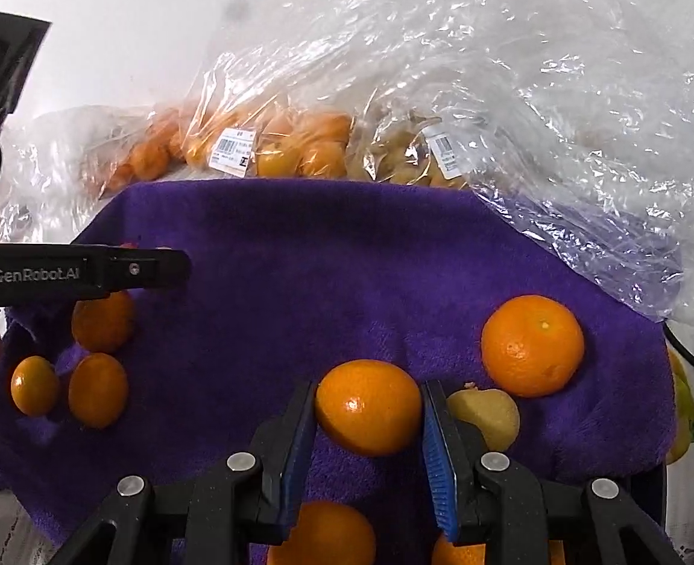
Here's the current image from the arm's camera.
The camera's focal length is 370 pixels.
**How far off is the spot at pixel (102, 101) from whoever took this picture (centimeters)? Answer in a sentence.**
The spot at pixel (102, 101) is at a depth of 41.8 cm.

**distance from camera to the spot at pixel (477, 510) (centimeters)? Answer in a sentence.**
The distance between the lens and the spot at pixel (477, 510) is 6.2 cm.

**Say the depth of the spot at pixel (529, 117). Report lengths in centimeters. Answer in a sentence.**
The depth of the spot at pixel (529, 117) is 16.5 cm.

**How far does the camera sit from the spot at pixel (251, 203) (centimeters)? Answer in a sentence.**
The spot at pixel (251, 203) lies at roughly 21.2 cm from the camera.

**Is the spot at pixel (568, 477) nearer to the point the photo was taken from than the spot at pixel (422, 167)?**
Yes.

**Give me the depth of the spot at pixel (245, 378). Report lengths in centimeters. Answer in a sentence.**
Looking through the camera, the spot at pixel (245, 378) is about 15.7 cm away.

